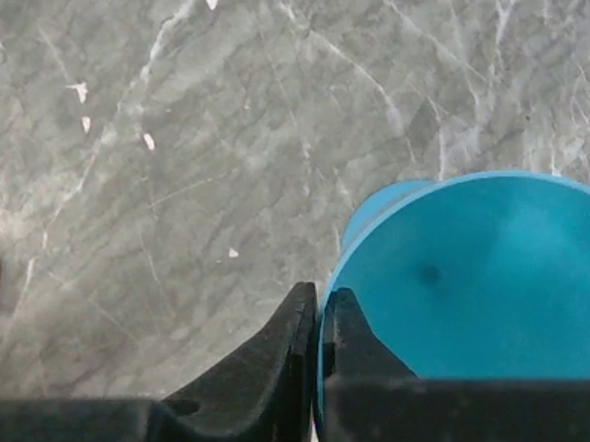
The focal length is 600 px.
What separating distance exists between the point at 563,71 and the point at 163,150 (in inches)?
7.71

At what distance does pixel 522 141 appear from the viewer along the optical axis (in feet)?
0.91

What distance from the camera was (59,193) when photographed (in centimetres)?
30.0

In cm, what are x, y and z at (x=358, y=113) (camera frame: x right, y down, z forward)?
(3.1, -5.1, 28.3)

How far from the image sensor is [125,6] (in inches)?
11.41

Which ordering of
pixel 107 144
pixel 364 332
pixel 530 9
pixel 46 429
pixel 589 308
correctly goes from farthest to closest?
pixel 107 144 → pixel 530 9 → pixel 589 308 → pixel 364 332 → pixel 46 429

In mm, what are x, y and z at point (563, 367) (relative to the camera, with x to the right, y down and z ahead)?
(71, 39, 151)

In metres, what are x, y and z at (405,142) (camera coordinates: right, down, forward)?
(0.053, -0.038, 0.282)

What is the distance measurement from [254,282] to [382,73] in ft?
0.39

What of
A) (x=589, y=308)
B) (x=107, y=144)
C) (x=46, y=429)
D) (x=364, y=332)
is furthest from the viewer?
(x=107, y=144)

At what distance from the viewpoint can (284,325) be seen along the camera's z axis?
0.371 feet

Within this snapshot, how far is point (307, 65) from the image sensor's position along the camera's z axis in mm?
284

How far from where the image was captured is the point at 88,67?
29.4cm

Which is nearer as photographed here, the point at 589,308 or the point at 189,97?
the point at 589,308

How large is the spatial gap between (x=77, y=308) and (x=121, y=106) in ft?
0.34

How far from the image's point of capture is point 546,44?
0.895 ft

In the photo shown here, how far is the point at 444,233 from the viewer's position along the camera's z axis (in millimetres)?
164

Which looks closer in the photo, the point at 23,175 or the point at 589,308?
the point at 589,308

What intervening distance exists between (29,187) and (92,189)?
1.23 inches

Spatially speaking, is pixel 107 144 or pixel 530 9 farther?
pixel 107 144

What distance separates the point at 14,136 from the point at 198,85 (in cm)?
9.4

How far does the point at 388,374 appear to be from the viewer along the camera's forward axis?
8.6 centimetres

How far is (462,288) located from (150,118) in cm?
18.4
